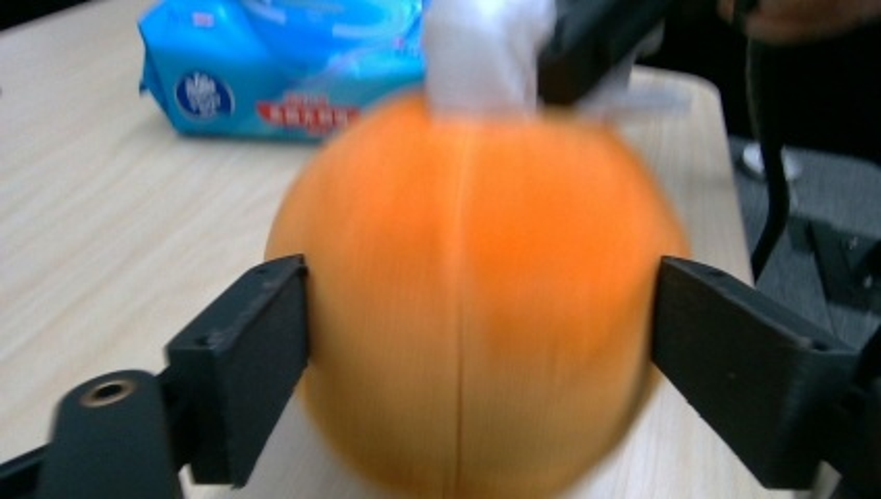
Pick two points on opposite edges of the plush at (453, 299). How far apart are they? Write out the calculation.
Physical size ≈ 6.4 cm
Edges: (309, 281), (649, 325)
Size in pixels = √((649 − 309)² + (325 − 281)²) = 343 px
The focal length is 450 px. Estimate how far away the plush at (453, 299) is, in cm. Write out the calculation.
Distance from the camera = focal length × physical size / size in pixels = 450 × 6.4 / 343 = 8.4 cm
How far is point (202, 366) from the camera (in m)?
0.061
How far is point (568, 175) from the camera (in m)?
0.084
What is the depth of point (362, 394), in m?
0.080
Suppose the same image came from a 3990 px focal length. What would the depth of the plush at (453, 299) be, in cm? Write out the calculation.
Distance from the camera = focal length × physical size / size in pixels = 3990 × 6.4 / 343 = 74.4 cm
